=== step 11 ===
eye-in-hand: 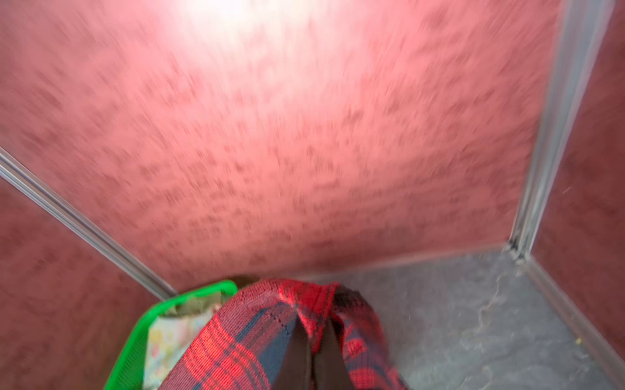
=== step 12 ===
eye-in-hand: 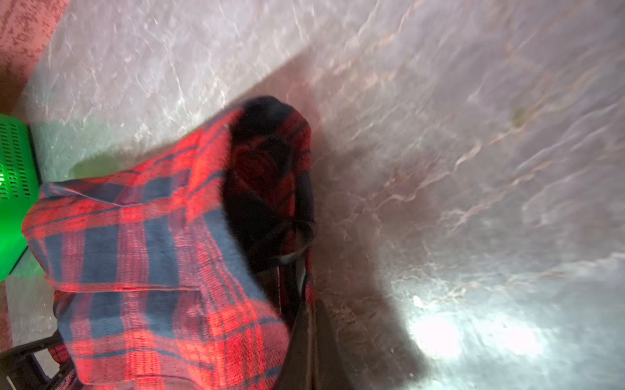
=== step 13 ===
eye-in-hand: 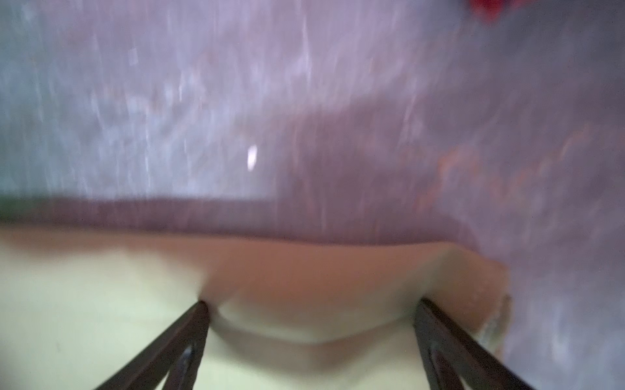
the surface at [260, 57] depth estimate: 12 centimeters
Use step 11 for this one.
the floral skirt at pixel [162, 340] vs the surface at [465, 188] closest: the surface at [465, 188]
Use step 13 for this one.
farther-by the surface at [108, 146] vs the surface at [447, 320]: 6 centimeters
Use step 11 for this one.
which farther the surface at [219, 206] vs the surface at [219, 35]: the surface at [219, 206]
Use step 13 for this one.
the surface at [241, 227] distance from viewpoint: 12 centimeters
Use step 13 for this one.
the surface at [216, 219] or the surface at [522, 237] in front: the surface at [522, 237]
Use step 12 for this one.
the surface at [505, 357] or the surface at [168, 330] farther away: the surface at [168, 330]
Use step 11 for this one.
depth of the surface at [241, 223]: 64 centimeters
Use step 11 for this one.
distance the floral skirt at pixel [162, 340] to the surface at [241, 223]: 44 centimeters
